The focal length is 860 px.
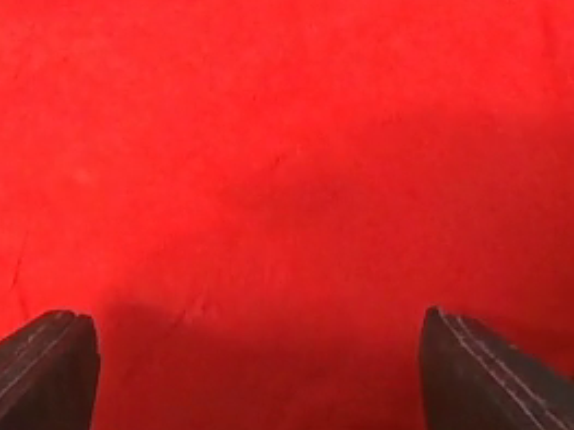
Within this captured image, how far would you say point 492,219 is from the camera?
6.10 inches

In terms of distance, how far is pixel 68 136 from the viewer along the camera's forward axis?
15.9 centimetres

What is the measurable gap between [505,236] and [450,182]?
0.014m

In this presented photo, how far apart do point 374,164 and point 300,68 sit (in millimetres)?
23

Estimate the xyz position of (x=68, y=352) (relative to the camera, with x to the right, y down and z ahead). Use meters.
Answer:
(-0.033, 0.021, 0.130)

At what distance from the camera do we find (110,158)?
0.158 meters

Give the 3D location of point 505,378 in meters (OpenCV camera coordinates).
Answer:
(0.027, 0.020, 0.108)

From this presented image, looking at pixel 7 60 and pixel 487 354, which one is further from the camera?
pixel 7 60

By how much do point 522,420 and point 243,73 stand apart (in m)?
0.087

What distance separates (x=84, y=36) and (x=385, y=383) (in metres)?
0.086

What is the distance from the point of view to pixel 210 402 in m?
0.151

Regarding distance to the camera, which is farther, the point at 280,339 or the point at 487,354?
the point at 280,339

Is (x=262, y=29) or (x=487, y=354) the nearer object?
(x=487, y=354)

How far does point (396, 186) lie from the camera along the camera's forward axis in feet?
0.511

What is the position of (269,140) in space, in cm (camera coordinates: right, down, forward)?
(-0.3, -1.4, 15.8)

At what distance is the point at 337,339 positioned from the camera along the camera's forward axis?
15.2cm

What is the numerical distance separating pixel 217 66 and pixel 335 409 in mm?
66

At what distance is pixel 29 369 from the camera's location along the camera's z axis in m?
0.111

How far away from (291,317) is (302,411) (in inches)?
0.65

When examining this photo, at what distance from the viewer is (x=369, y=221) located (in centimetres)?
15.5

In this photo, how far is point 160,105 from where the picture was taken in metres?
0.159
